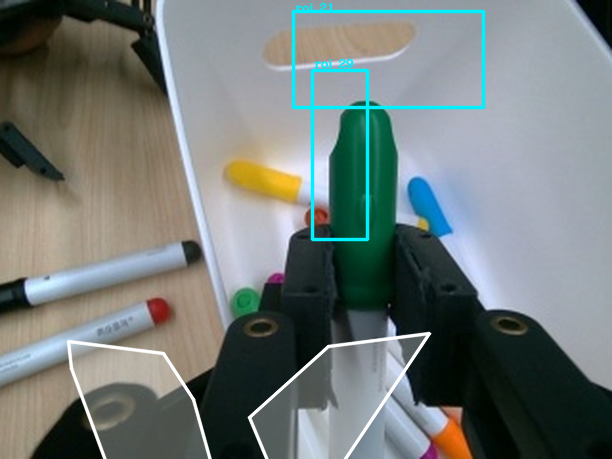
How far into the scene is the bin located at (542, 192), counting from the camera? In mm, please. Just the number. 219
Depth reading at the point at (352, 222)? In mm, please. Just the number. 97
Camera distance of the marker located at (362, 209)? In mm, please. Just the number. 96
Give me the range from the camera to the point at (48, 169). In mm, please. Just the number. 241
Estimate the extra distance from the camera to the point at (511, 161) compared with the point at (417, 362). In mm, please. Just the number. 155
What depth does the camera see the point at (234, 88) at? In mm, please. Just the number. 214
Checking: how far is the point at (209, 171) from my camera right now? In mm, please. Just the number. 251
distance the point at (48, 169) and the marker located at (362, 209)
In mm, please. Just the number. 216
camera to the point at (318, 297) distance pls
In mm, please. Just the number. 73
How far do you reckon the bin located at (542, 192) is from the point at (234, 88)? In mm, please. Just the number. 173
